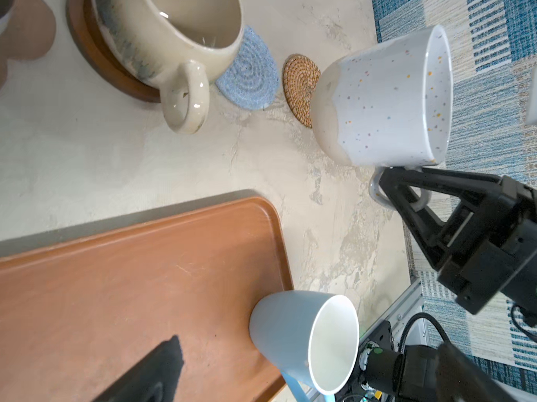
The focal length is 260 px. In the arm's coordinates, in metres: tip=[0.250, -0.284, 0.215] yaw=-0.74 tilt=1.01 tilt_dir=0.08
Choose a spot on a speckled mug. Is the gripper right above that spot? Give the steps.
Speckled mug: at (383, 92)
Going straight down, the gripper lands at: (134, 306)
Offset right in the picture ≈ 0.076 m
Offset up in the picture ≈ 0.135 m
Picture right, in the arm's axes = (cos(yaw), sin(yaw)) = (cos(-0.74), sin(-0.74)) = (0.738, -0.674)
Picture up, in the arm's axes = (-sin(yaw), cos(yaw)) = (0.674, 0.738)
Move = offset right · picture right + offset up · picture up = 0.076 · (0.738, -0.674) + 0.135 · (0.674, 0.738) = (0.147, 0.048) m
New position = tip + move = (0.250, -0.284) + (0.147, 0.048) = (0.397, -0.236) m
Length of the move = √(0.147² + 0.048²) = 0.155 m
Lined up (within 0.02 m)? 0.155 ≥ 0.02, so no
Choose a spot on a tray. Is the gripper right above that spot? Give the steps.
Tray: at (56, 315)
Going straight down, the gripper lands at: (134, 306)
Offset right in the picture ≈ -0.049 m
Offset up in the picture ≈ -0.001 m
Picture right, in the arm's axes = (cos(yaw), sin(yaw)) = (cos(-0.74), sin(-0.74)) = (0.738, -0.674)
Picture up, in the arm's axes = (-sin(yaw), cos(yaw)) = (0.674, 0.738)
Move = offset right · picture right + offset up · picture up = -0.049 · (0.738, -0.674) + (-0.001) · (0.674, 0.738) = (-0.037, 0.032) m
New position = tip + move = (0.250, -0.284) + (-0.037, 0.032) = (0.213, -0.252) m
Length of the move = √((-0.037)² + 0.032²) = 0.049 m
Lined up (within 0.02 m)? 0.049 ≥ 0.02, so no
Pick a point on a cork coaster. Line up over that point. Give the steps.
Cork coaster: at (302, 72)
Going straight down, the gripper lands at: (134, 306)
Offset right in the picture ≈ 0.190 m
Offset up in the picture ≈ 0.308 m
Picture right, in the arm's axes = (cos(yaw), sin(yaw)) = (cos(-0.74), sin(-0.74)) = (0.738, -0.674)
Picture up, in the arm's axes = (-sin(yaw), cos(yaw)) = (0.674, 0.738)
Move = offset right · picture right + offset up · picture up = 0.190 · (0.738, -0.674) + 0.308 · (0.674, 0.738) = (0.348, 0.099) m
New position = tip + move = (0.250, -0.284) + (0.348, 0.099) = (0.598, -0.185) m
Length of the move = √(0.348² + 0.099²) = 0.362 m
Lined up before the move (within 0.02 m)? 0.362 ≥ 0.02, so no
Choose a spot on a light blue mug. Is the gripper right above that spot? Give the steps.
Light blue mug: at (302, 323)
Going straight down, the gripper lands at: (134, 306)
Offset right in the picture ≈ 0.114 m
Offset up in the picture ≈ -0.019 m
Picture right, in the arm's axes = (cos(yaw), sin(yaw)) = (cos(-0.74), sin(-0.74)) = (0.738, -0.674)
Picture up, in the arm's axes = (-sin(yaw), cos(yaw)) = (0.674, 0.738)
Move = offset right · picture right + offset up · picture up = 0.114 · (0.738, -0.674) + (-0.019) · (0.674, 0.738) = (0.071, -0.091) m
New position = tip + move = (0.250, -0.284) + (0.071, -0.091) = (0.321, -0.375) m
Length of the move = √(0.071² + (-0.091)²) = 0.115 m
Lined up (within 0.02 m)? 0.115 ≥ 0.02, so no
